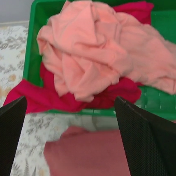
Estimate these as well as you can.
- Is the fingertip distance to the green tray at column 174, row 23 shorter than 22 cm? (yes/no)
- No
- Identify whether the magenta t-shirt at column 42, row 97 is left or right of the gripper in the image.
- Left
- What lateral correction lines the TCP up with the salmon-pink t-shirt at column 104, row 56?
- 5.3 cm right
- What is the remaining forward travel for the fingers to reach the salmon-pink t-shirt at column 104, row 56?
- Around 11.0 cm
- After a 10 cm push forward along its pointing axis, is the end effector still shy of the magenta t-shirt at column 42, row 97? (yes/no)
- No
